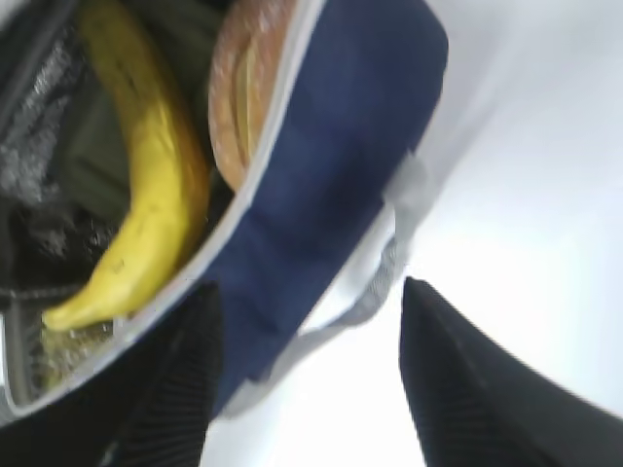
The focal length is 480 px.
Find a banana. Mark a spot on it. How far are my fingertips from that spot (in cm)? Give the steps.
Where the fingertips would meet: pixel (309, 315), depth ~ 12.1 cm
Banana: pixel (157, 238), depth ~ 23.0 cm
Ahead = object depth - fingertip depth = 23.0 - 12.1 = 10.9 cm
Right of the fingertips ~ -7.4 cm
Down from the fingertips ~ -1.4 cm
Total distance = sqrt(ahead**2 + right**2 + down**2) = sqrt(10.9**2 + (-7.4)**2 + (-1.4)**2) = 13.2 cm
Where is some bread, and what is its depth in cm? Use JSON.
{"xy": [251, 36], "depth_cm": 21.7}
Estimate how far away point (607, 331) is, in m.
0.276
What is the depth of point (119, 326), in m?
0.237
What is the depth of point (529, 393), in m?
0.072
